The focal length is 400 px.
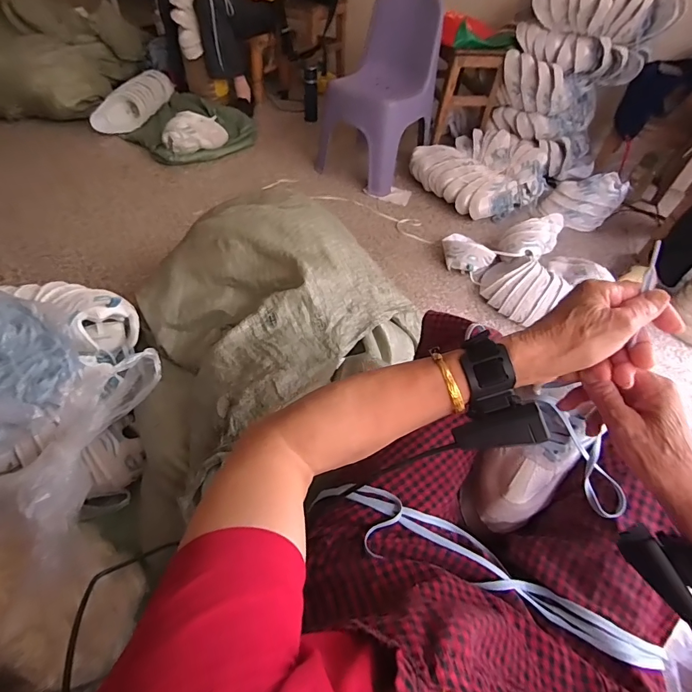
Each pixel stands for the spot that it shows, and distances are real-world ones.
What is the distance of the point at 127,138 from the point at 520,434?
80.09 inches

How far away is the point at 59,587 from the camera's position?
0.56 m

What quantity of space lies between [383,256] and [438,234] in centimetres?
24.9

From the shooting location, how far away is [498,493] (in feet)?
1.50

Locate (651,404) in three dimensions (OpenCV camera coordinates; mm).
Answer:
(250, 48, 325)

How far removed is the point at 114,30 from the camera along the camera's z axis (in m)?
1.87

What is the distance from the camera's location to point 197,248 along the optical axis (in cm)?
80.2

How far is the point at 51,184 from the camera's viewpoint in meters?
1.46

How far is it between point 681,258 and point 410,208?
2.951 feet

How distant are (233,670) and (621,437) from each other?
32.5cm

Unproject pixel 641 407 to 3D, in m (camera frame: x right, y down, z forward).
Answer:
(0.245, 0.051, 0.329)

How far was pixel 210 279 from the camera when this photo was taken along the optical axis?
30.86 inches

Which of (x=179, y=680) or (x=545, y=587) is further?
(x=545, y=587)

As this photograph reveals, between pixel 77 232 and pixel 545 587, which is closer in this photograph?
pixel 545 587

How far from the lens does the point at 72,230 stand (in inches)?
51.77

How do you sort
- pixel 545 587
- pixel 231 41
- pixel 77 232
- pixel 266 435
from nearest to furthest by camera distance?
pixel 266 435 → pixel 545 587 → pixel 77 232 → pixel 231 41

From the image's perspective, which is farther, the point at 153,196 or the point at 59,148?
the point at 59,148

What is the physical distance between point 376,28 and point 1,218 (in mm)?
1464

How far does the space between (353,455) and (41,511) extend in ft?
1.64

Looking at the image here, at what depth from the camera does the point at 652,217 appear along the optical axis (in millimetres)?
1507

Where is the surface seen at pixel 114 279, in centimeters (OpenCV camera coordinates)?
(-69.2, -19.9, 118.4)

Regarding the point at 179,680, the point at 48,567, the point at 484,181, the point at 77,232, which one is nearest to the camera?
the point at 179,680

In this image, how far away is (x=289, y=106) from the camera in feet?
6.78
